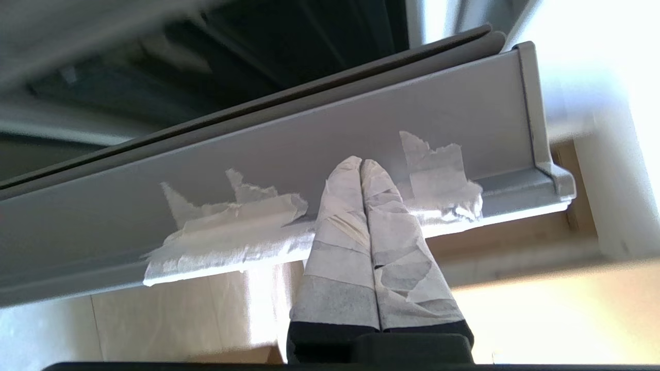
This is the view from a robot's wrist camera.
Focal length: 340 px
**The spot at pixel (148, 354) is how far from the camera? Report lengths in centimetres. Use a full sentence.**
Looking through the camera, the spot at pixel (148, 354) is about 129.6 centimetres away.

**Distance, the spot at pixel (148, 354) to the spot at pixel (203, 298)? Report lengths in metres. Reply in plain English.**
Straight-line distance, the spot at pixel (148, 354) to the spot at pixel (203, 298): 0.428 metres.

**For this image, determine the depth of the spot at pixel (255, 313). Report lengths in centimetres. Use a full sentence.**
The spot at pixel (255, 313) lies at roughly 208.1 centimetres from the camera.

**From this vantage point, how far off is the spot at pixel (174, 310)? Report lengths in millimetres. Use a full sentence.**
From the lens, the spot at pixel (174, 310) is about 1504 millimetres away.

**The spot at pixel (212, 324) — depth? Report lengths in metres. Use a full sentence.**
The range from the camera to the spot at pixel (212, 324) is 1.704 metres.

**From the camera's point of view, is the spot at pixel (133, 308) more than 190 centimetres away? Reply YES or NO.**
NO.

